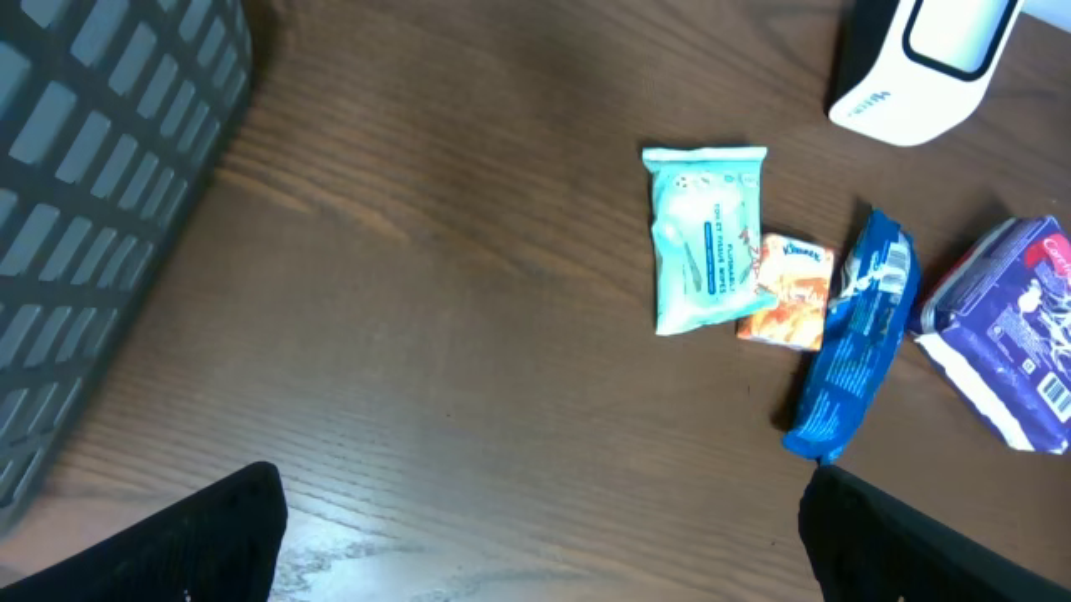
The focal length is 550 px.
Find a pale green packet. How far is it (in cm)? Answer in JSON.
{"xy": [705, 191], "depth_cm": 36.8}
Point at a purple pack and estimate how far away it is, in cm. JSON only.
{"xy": [991, 323], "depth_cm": 37.2}
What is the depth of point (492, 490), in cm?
34.9
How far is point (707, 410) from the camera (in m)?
0.386
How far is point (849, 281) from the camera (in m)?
0.388
